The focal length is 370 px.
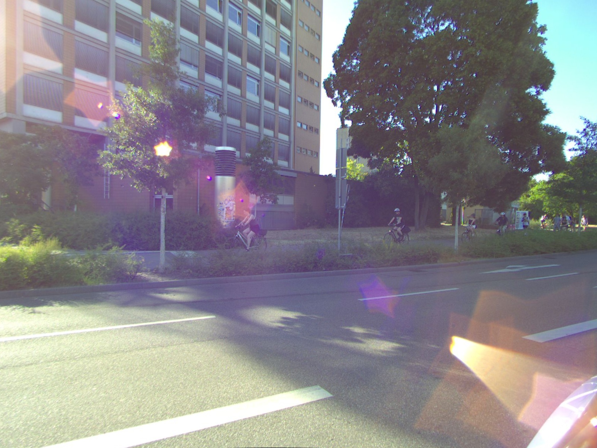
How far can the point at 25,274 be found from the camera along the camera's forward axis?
753 centimetres

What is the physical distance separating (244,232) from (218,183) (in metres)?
3.59

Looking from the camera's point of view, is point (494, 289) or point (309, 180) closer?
point (494, 289)

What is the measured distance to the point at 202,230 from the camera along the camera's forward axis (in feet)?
49.4

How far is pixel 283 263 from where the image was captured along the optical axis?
10665 millimetres

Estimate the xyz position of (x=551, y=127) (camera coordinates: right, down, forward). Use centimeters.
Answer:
(1671, -618, 2559)

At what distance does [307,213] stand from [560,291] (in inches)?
921

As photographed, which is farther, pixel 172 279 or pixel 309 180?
pixel 309 180

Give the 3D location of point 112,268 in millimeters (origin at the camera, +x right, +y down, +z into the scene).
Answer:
(-4335, 1008, 8370)

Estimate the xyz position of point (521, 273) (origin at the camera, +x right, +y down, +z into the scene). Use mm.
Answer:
(6562, 1395, 11399)

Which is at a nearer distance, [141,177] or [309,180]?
[141,177]

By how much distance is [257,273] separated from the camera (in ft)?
32.1

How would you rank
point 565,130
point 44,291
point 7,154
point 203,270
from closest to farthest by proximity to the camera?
point 44,291
point 203,270
point 7,154
point 565,130

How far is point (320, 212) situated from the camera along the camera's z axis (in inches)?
1374

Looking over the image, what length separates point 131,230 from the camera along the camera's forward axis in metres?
14.3

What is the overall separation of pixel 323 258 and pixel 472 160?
7.33 meters

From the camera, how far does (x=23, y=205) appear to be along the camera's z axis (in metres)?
21.5

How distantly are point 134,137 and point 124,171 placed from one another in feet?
3.07

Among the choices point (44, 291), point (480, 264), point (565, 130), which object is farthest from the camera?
point (565, 130)

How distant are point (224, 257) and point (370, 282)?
380 centimetres

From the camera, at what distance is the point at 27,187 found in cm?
2180

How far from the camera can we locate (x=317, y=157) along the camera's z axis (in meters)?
59.3

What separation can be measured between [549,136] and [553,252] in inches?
413
